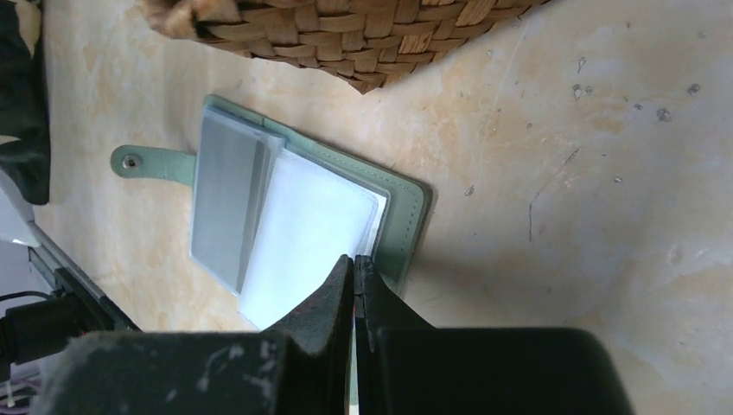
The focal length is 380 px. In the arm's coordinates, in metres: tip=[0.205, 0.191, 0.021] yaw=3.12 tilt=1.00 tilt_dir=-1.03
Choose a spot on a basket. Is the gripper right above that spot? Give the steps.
Basket: pixel (367, 41)
Spot straight below the gripper: (373, 257)
Error right in the image: about 0.030 m
Error up in the image: about 0.070 m
Image right, in the arm's axes = (cos(yaw), sin(yaw)) = (cos(3.12), sin(3.12)) = (-1.000, 0.022)
Image up, in the arm's axes = (-sin(yaw), cos(yaw)) = (-0.022, -1.000)
Move = error right * image right + error up * image up = 0.030 * (-1.000, 0.022) + 0.070 * (-0.022, -1.000) = (-0.032, -0.069) m
New position = tip + move = (0.205, 0.191) + (-0.032, -0.069) = (0.173, 0.122) m
Length of the move = sqrt((-0.032)^2 + (-0.069)^2) = 0.076 m
Lined up (within 0.02 m)? 0.076 >= 0.02, so no
